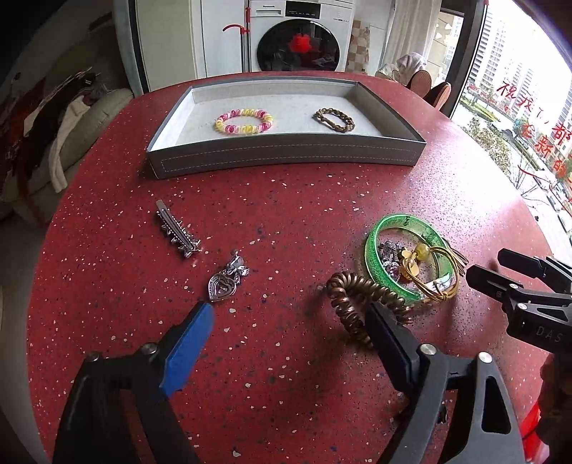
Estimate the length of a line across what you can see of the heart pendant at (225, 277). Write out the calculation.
Physical size ~ 1.6 cm
Edges: (218, 271), (237, 287)
Apparent size = sqrt((237 - 218)**2 + (287 - 271)**2) = 25 px
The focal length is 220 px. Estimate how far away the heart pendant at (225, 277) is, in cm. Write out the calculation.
Depth = focal length * physical size / apparent size = 220 * 1.6 / 25 = 14.1 cm
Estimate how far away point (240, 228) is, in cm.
16.2
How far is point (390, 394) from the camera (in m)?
0.102
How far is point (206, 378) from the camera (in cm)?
10.5
